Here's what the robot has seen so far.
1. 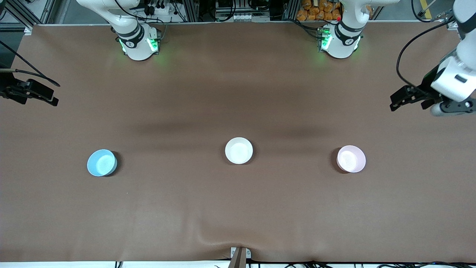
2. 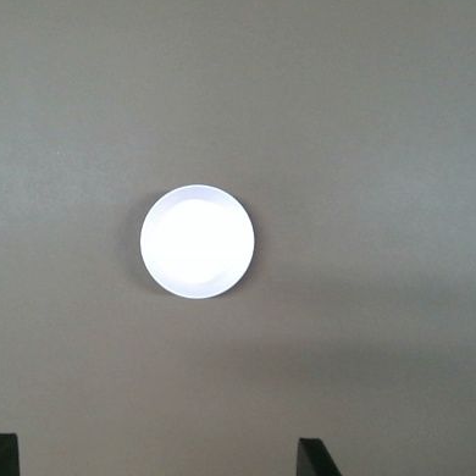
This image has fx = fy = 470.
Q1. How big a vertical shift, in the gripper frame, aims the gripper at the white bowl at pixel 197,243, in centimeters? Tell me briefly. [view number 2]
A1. 7.7 cm up relative to the gripper axis.

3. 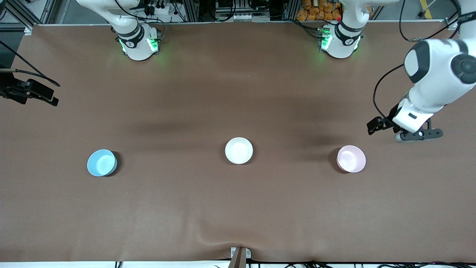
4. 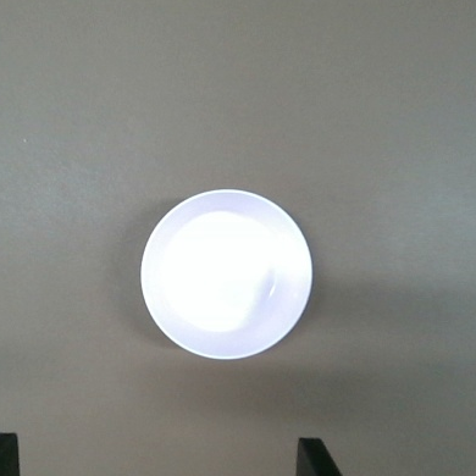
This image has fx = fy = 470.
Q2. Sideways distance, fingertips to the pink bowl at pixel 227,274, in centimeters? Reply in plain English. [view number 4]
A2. 4.1 cm to the right to line up with the pink bowl at pixel 227,274.

